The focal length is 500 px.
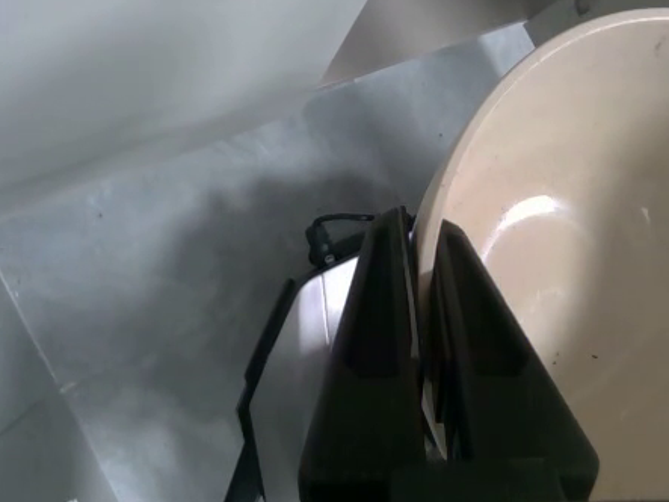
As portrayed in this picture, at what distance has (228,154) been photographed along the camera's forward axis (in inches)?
29.06

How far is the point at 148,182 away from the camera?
27.99 inches

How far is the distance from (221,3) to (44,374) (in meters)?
0.587

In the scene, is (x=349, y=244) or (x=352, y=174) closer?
(x=349, y=244)

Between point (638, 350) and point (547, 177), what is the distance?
0.241ft

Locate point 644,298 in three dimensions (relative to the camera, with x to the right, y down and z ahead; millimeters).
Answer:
(118, 18, 176)

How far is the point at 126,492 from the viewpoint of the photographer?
731mm

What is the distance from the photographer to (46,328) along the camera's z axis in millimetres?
690

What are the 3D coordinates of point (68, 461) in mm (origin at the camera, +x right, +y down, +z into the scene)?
(-334, 266, 647)

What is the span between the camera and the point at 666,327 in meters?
0.172

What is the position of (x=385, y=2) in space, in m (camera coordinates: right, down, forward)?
(0.073, -0.347, 0.680)

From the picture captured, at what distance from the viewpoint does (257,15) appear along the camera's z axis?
1.085ft

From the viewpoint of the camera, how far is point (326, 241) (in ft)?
1.873

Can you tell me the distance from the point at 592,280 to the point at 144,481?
74.7cm

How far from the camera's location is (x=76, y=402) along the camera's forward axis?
0.705 meters

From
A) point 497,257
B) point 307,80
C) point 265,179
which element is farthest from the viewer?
point 265,179

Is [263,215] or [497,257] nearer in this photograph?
[497,257]

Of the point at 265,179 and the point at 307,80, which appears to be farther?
the point at 265,179

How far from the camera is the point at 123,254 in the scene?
2.323 feet

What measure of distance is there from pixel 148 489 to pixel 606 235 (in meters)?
0.764

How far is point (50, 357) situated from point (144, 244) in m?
0.193

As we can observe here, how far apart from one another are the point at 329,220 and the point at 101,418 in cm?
44.5

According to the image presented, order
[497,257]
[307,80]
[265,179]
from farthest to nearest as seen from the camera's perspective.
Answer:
1. [265,179]
2. [307,80]
3. [497,257]
